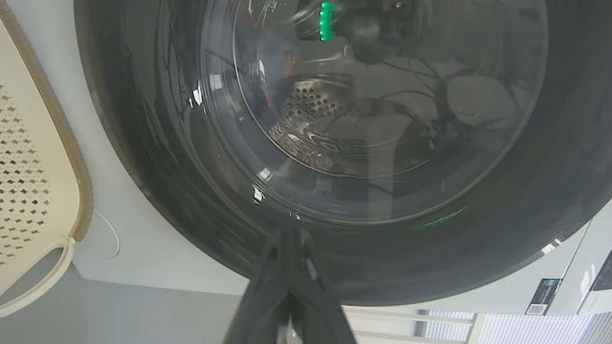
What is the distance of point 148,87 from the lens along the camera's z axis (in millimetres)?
284

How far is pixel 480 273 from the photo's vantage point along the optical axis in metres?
0.313

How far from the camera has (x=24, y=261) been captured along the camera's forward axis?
12.49 inches

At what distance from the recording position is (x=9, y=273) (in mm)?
303

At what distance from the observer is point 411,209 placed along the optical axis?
0.340m

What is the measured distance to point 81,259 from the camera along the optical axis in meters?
0.496

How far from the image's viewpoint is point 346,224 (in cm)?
35.3

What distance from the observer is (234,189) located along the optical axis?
34.8cm

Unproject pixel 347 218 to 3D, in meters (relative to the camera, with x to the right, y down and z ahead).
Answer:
(0.043, 0.050, 0.356)

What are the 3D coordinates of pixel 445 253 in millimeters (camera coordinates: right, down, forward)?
(134, 80, 325)

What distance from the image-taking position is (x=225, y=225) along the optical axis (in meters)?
0.361
